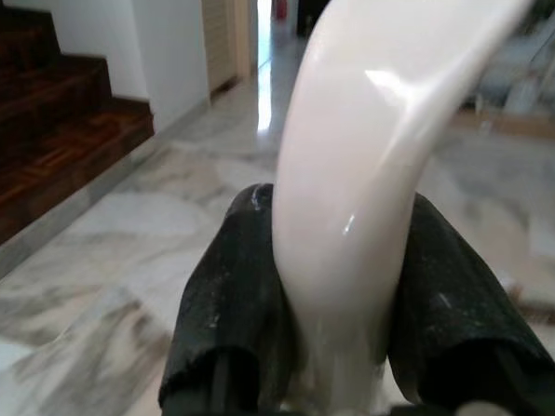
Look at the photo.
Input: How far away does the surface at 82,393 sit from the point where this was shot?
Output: 847 mm.
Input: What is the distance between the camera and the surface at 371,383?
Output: 70 mm.
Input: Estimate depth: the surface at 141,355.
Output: 913 mm.
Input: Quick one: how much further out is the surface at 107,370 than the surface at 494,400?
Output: 818 mm.
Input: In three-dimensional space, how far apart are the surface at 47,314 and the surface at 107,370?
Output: 264 mm.
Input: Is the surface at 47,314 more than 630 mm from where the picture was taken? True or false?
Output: True.
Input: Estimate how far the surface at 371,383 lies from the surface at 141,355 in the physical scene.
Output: 966 mm.
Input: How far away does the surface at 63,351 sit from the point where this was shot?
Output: 920 mm.
